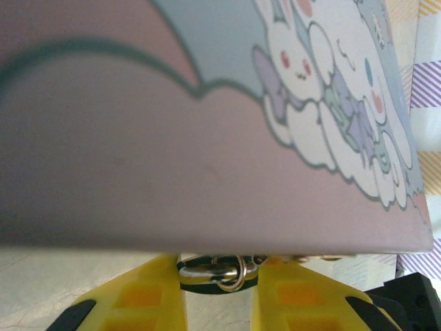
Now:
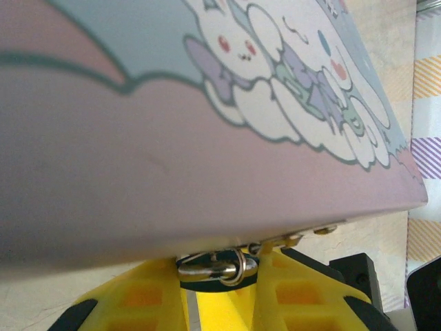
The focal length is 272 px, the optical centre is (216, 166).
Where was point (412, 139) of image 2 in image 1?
[414, 65]
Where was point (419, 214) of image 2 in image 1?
[417, 146]
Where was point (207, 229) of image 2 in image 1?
moved
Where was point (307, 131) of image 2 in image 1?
moved
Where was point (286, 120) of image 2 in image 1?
moved
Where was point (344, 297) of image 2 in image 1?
on the gripper
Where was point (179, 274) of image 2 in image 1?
on the gripper
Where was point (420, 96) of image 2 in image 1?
[427, 13]
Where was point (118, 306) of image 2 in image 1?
on the gripper
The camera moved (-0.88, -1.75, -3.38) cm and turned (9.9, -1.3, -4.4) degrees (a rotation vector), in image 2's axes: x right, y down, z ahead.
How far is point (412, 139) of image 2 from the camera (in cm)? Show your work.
In image 1: (414, 65)
Lens distortion: small
With the camera's turn undone = (414, 65) rotated by (-9.9, 1.3, 4.4) degrees = (420, 129)
Disparity in y = 129 − 139 = -10 px
Pixels from centre = 129 − 166 = -37 px
Depth = (focal length × move down − pixels from centre × move ahead) ÷ disparity = (272 × (-1.75) − (-37) × (-3.38)) ÷ (-10) = (-476 − 125.06) ÷ (-10) = -601.06 ÷ (-10) = 60.1 cm
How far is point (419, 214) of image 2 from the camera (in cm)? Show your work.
In image 1: (417, 146)
Lens distortion: small
With the camera's turn undone = (417, 146) rotated by (-9.9, 1.3, 4.4) degrees = (427, 209)
Disparity in x = 427 − 419 = 8 px, too small to triangulate
Estimated depth ≈ 57.3 cm
